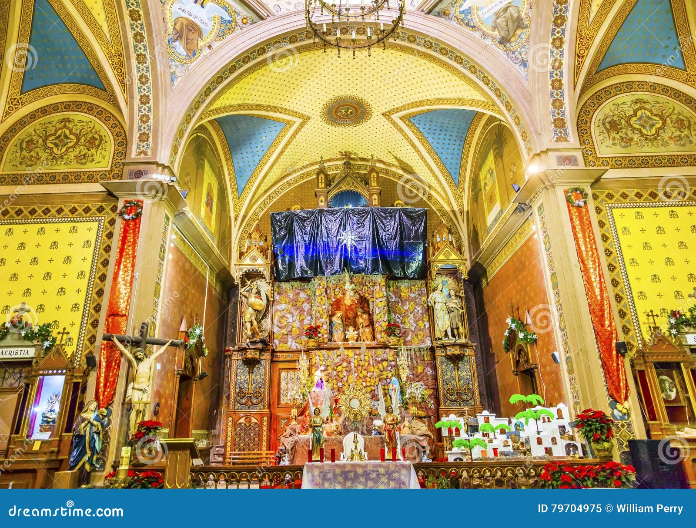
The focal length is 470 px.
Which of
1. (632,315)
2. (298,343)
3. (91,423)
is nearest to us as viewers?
(91,423)

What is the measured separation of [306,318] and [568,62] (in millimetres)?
10174

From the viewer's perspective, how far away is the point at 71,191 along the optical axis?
11.0m

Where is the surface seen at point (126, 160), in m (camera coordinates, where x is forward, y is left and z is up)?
(11.02, 5.17, 2.40)

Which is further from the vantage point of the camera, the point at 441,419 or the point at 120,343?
the point at 441,419

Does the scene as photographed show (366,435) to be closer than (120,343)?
No

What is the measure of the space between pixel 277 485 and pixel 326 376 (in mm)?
7183

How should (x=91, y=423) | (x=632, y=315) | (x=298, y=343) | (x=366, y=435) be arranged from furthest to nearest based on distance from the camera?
1. (x=298, y=343)
2. (x=366, y=435)
3. (x=632, y=315)
4. (x=91, y=423)

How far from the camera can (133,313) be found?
31.4 ft

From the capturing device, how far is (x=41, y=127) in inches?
464

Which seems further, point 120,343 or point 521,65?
point 521,65

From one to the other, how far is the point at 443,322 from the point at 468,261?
3180 millimetres

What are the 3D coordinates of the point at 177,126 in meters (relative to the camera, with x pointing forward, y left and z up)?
(11.27, 4.07, 3.28)

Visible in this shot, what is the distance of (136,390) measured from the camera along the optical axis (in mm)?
8570

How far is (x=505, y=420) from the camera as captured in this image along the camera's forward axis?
384 inches

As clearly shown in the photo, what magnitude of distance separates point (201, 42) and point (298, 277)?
735 centimetres

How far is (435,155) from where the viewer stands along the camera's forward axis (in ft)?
53.0

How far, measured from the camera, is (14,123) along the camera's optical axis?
11.6 meters

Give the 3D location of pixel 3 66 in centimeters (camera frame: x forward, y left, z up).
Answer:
(1095, 797, 456)

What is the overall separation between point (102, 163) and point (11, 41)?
3.11 meters

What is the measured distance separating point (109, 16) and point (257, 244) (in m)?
7.36

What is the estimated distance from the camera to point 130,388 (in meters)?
8.86

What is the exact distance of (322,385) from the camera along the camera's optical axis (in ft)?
44.5
